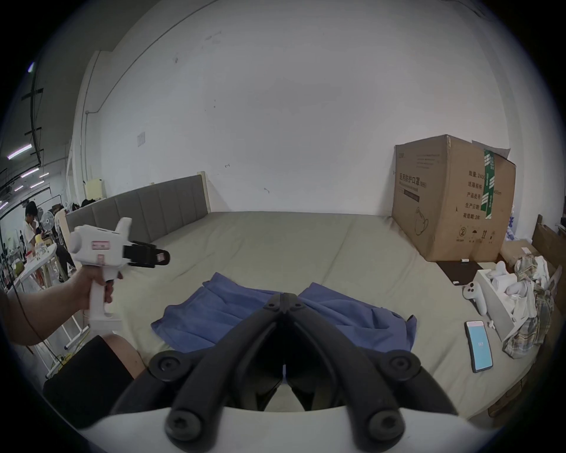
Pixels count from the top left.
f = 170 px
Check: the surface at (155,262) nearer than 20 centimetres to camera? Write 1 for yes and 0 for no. 0
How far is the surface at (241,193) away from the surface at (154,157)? 126.1 centimetres
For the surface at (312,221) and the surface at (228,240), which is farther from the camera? the surface at (312,221)
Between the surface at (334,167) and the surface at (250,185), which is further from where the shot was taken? the surface at (250,185)
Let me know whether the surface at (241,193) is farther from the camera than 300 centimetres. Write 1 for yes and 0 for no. 0
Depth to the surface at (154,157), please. 145.6 centimetres
